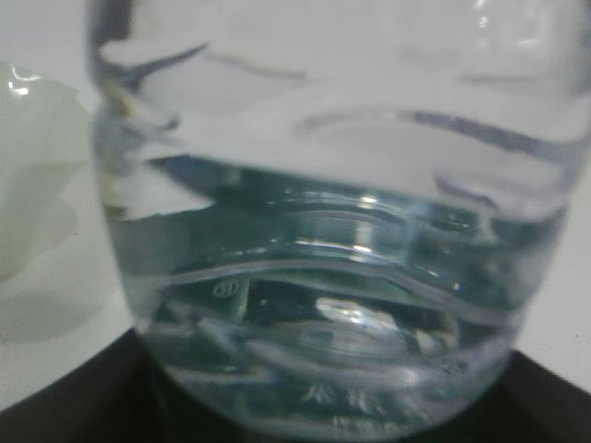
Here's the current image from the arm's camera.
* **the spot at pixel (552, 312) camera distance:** 17 cm
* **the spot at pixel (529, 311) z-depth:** 17 cm
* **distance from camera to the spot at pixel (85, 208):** 21 cm
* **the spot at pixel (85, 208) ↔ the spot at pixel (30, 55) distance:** 28 cm
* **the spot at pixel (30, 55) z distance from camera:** 41 cm
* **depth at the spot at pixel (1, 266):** 18 cm
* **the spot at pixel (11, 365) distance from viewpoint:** 15 cm
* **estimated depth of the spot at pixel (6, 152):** 23 cm
